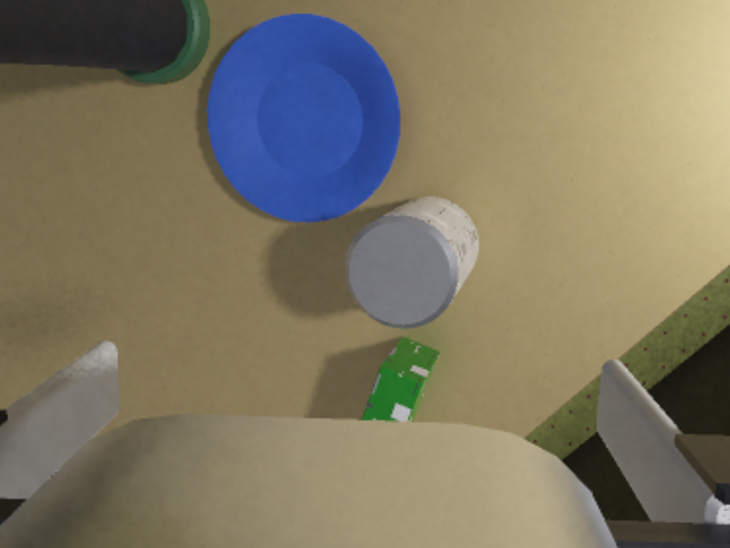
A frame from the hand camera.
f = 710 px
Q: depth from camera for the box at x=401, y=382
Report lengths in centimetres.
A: 50.4
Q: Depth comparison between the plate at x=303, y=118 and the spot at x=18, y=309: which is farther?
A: spot at x=18, y=309
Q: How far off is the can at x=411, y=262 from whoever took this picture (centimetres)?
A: 44.2
